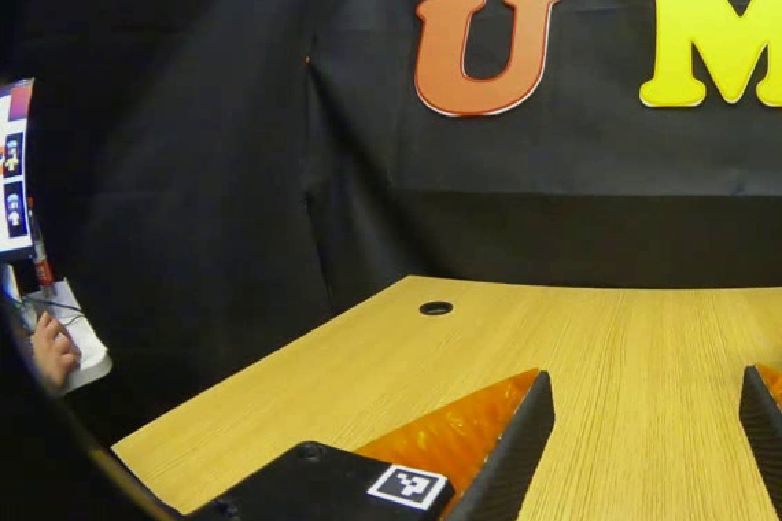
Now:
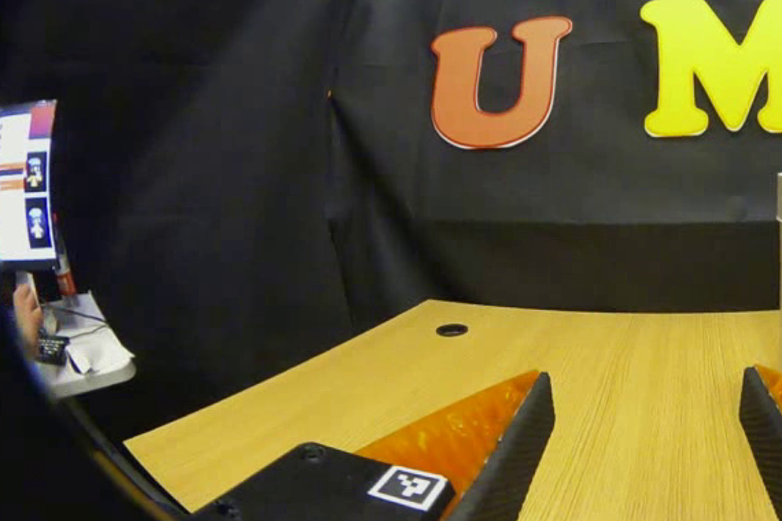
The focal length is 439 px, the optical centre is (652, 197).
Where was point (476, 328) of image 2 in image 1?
[461, 306]
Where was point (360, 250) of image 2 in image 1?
[338, 224]
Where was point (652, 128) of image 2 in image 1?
[647, 97]
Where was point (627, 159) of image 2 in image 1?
[620, 129]
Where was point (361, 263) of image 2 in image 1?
[338, 237]
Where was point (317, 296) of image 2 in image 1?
[294, 274]
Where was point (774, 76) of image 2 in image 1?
[774, 49]
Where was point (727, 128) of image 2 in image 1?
[725, 100]
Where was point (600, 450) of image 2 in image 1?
[607, 436]
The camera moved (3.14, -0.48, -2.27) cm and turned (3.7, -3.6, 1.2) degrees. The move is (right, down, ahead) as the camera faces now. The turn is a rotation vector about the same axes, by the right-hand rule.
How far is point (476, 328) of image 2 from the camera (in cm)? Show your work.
Same point in image 1: (461, 306)
Lens distortion: too large to triangulate
Estimated depth ≈ 58.7 cm
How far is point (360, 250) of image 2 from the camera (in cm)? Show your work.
Same point in image 1: (338, 224)
Lens distortion: too large to triangulate
Estimated depth ≈ 74.0 cm
